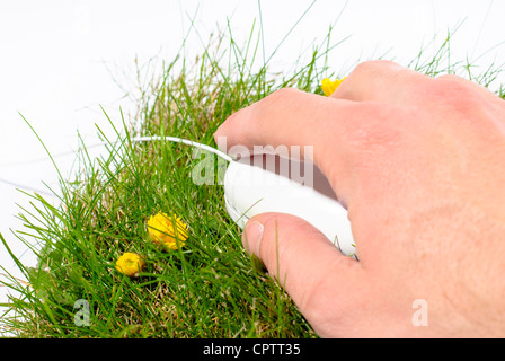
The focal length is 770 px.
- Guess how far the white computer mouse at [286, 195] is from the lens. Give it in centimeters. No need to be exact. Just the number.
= 38
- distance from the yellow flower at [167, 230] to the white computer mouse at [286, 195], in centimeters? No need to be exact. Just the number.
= 6
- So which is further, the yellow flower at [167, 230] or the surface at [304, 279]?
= yellow flower at [167, 230]
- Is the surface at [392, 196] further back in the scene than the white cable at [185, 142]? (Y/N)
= N
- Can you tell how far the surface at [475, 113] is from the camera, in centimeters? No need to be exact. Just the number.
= 34
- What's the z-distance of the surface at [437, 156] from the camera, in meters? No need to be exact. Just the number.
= 0.32
